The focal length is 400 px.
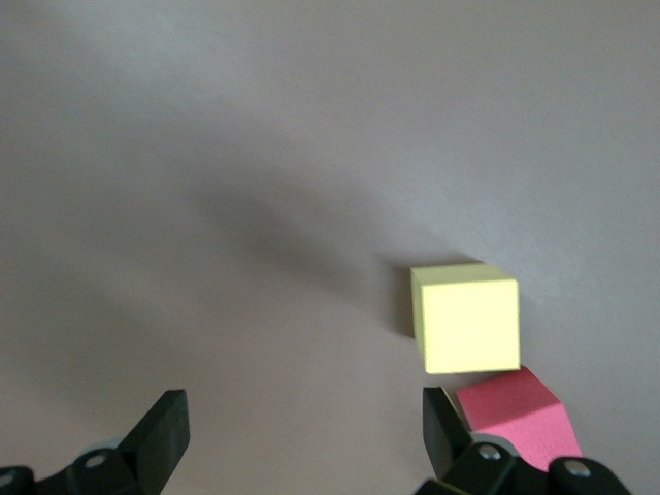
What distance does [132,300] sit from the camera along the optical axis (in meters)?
0.34

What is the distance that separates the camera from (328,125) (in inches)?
12.13

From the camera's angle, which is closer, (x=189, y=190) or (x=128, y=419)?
(x=189, y=190)

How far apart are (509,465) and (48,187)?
1.250 ft

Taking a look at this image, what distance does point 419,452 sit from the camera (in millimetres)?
334

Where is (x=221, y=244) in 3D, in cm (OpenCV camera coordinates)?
(-9.1, -0.3, 32.6)

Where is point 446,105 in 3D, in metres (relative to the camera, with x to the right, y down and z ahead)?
(0.085, -0.108, 0.299)

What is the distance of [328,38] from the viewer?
300mm

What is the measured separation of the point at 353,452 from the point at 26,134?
38.2cm

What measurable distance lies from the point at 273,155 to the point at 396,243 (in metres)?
0.12

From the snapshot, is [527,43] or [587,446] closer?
[527,43]

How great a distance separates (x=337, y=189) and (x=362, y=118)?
5.7cm

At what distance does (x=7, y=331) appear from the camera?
350 mm

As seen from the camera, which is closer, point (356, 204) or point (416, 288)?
point (416, 288)

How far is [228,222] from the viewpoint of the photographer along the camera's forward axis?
0.32 metres

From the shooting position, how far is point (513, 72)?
29.3cm

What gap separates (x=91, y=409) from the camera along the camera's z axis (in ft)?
1.16
